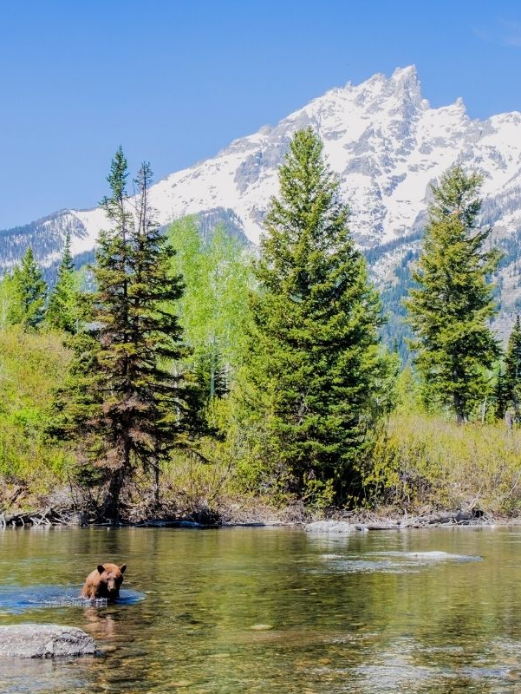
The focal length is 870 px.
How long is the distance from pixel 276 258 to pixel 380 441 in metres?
11.9

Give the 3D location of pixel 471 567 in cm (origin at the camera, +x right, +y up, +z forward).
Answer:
(497, -520, 2057)

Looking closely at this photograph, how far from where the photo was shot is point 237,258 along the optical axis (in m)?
63.0

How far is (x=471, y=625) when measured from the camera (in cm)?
1262

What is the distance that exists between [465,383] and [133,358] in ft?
97.4

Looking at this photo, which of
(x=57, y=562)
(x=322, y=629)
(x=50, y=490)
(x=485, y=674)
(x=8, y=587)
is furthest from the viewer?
(x=50, y=490)

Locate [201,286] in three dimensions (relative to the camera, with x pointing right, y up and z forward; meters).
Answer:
(-3.90, 3.99, 57.64)

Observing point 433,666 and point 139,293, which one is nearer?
point 433,666

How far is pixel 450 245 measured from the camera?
63125mm

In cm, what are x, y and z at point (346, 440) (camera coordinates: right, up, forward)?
(422, -458, 4286)

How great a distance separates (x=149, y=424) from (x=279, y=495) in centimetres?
773

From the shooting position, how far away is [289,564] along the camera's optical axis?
831 inches

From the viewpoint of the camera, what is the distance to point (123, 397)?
1468 inches

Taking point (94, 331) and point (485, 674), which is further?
point (94, 331)

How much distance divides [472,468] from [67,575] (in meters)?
30.9

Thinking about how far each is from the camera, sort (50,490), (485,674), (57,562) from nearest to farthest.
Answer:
(485,674), (57,562), (50,490)

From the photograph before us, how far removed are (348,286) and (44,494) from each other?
19.1 meters

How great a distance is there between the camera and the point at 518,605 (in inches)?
570

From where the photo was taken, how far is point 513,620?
13.0m

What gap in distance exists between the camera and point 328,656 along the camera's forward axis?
10387 millimetres

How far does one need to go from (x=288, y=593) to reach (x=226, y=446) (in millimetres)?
25352

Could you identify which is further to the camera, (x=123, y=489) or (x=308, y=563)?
(x=123, y=489)

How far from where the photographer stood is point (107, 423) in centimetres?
3710
